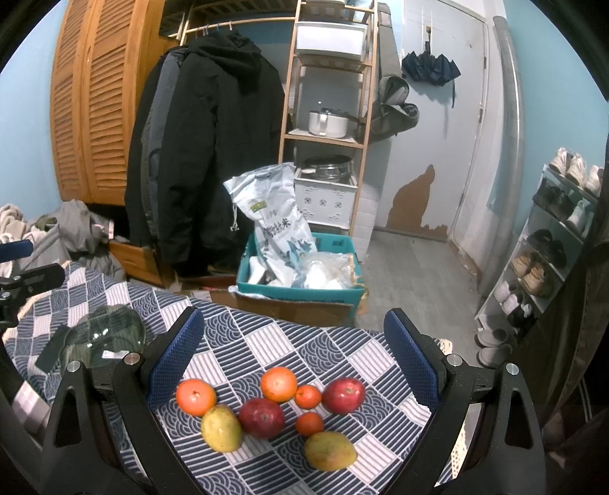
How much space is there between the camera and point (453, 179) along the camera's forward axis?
54.91 inches

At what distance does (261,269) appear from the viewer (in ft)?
2.31

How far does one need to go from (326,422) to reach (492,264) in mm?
1354

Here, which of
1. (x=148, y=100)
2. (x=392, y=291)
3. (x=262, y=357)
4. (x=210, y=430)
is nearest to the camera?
(x=210, y=430)

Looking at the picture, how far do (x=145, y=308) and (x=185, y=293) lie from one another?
365 mm

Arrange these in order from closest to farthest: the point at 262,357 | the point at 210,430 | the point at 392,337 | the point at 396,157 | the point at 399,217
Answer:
1. the point at 392,337
2. the point at 210,430
3. the point at 262,357
4. the point at 396,157
5. the point at 399,217

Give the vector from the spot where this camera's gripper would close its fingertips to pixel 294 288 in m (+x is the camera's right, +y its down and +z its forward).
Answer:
(-0.001, 0.072, 0.476)

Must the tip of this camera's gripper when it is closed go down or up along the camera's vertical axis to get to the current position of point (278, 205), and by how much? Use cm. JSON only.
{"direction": "up", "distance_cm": 16.0}

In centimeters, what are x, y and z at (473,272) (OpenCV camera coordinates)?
(126.6, 18.4, 130.5)

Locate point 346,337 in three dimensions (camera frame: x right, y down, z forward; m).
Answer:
(0.106, 0.186, 0.447)

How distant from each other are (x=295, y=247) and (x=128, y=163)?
0.65 metres

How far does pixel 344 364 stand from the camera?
41.1 centimetres

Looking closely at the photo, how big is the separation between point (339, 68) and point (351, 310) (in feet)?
3.07

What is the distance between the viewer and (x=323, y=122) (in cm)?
72.6

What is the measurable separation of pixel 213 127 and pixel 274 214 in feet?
1.05

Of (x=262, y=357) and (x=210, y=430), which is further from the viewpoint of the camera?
(x=262, y=357)

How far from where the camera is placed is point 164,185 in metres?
0.58

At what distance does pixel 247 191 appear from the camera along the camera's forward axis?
1.981 ft

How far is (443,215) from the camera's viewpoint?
155.5 cm

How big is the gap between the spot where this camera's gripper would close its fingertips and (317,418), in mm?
285

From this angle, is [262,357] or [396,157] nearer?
[262,357]

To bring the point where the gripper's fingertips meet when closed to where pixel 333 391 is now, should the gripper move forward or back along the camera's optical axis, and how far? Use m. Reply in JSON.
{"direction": "forward", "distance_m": 0.196}

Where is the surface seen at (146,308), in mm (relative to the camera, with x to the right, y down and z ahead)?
(-349, 146, 461)

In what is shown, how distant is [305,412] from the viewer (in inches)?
12.98

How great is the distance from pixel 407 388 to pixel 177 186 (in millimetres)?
736

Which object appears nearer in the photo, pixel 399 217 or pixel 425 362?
pixel 425 362

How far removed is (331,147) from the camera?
979mm
